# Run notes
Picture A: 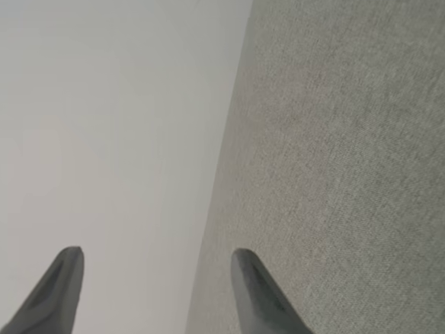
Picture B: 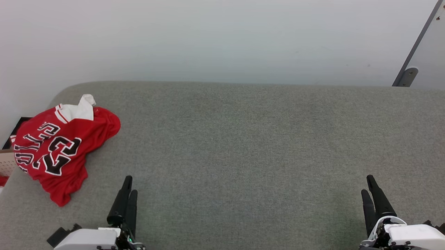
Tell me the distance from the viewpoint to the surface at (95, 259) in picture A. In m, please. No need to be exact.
Roughly 0.66 m.
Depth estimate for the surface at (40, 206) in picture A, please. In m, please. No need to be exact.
Roughly 0.58 m.
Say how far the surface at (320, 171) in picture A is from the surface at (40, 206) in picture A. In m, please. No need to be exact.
Best guess: 0.51 m.
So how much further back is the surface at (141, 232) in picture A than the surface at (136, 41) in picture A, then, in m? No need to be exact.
By about 0.15 m.
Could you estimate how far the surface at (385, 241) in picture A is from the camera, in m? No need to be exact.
Somewhere near 0.17 m.
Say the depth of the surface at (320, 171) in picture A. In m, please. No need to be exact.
Depth: 0.21 m.
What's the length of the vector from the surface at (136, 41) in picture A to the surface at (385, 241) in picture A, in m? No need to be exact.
That's roughly 0.44 m.
